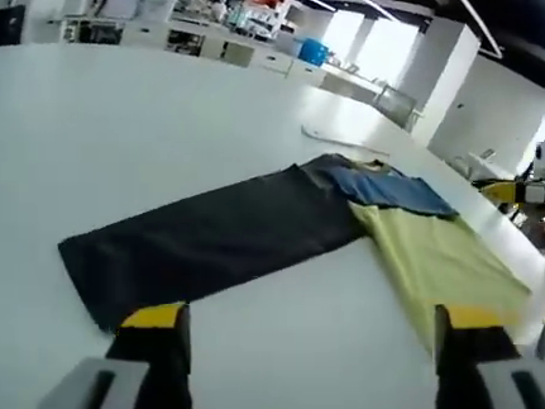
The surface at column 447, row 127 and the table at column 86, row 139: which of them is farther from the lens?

the surface at column 447, row 127

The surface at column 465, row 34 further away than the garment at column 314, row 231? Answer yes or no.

yes

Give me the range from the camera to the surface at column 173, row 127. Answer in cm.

38.3 centimetres

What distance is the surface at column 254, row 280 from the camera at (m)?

0.221 metres

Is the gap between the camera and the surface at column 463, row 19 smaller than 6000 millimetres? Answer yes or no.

yes

